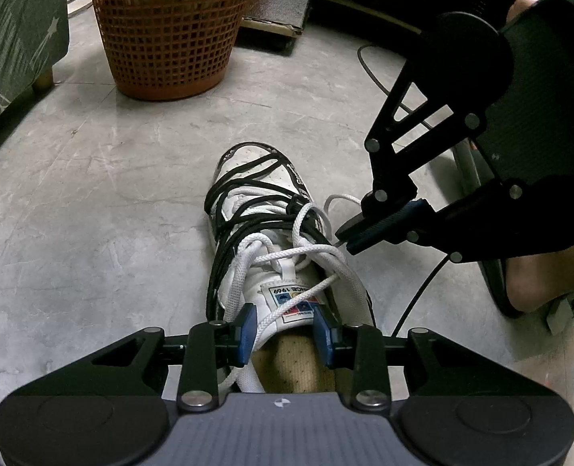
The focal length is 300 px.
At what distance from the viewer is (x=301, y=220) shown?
0.204 m

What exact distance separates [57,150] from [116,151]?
97 mm

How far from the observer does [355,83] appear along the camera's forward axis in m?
0.522

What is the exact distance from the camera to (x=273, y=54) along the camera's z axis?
0.517 m

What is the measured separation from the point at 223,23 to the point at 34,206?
324 mm

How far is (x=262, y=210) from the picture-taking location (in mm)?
220

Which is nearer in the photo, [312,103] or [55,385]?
[55,385]

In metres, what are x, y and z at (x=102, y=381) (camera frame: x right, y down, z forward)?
(-0.047, 0.037, 0.058)

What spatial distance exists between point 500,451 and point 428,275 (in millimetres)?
315

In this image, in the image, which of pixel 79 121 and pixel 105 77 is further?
pixel 105 77

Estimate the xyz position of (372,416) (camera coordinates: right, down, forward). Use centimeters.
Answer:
(1.8, 3.9, 5.2)

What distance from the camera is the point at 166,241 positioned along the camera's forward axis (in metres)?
0.275

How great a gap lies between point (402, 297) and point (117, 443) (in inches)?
12.04

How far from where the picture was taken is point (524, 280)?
277mm

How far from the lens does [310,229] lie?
20.8 centimetres

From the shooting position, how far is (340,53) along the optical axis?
0.591m

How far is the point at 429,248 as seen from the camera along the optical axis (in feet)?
1.129

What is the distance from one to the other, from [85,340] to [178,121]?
29.2 cm

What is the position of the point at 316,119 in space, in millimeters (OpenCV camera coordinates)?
(44, -170, 424)

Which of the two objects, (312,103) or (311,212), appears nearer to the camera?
(311,212)

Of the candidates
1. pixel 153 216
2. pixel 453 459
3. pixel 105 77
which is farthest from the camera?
pixel 105 77

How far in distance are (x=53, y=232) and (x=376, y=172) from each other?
0.311m

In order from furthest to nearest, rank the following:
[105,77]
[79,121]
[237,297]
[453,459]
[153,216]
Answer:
[105,77] > [79,121] > [153,216] > [237,297] > [453,459]
